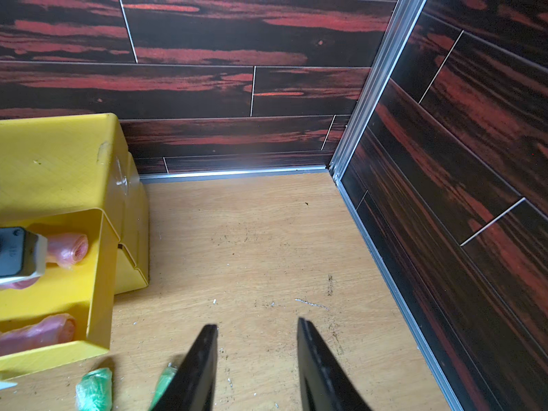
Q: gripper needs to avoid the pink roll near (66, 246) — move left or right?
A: right
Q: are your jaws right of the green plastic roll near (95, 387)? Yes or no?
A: yes
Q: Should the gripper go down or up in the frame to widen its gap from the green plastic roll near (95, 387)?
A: up
